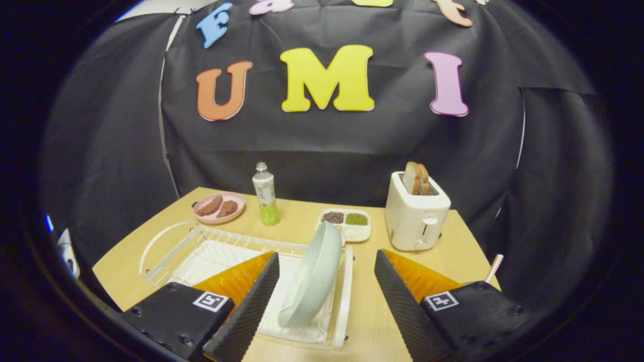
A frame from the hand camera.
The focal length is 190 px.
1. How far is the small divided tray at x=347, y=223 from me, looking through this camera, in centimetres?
58.4
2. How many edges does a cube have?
Twelve edges
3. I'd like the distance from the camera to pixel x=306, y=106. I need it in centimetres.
68.6
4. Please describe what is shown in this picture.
A two-jawed gripper faces a light wooden table holding a rack with a pale green dish, a bottle, a pink plate of food, a small divided tray and a white toaster with bread, with colourful letters on a black backdrop behind it.
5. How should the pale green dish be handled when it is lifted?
Grip it gently but securely by its rim and lift it straight up so that it does not slip or strike anything.
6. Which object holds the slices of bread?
The white toaster
